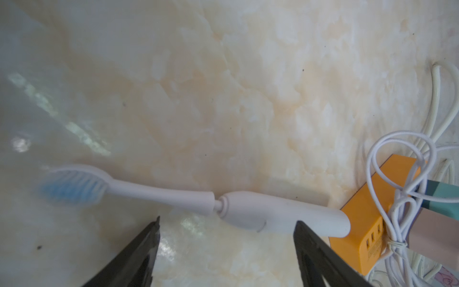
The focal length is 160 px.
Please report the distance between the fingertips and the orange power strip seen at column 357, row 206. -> 176 millimetres
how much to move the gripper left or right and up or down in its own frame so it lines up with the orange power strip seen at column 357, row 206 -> right by 150 millimetres, down by 59 millimetres
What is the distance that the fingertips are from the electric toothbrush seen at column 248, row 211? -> 19 millimetres
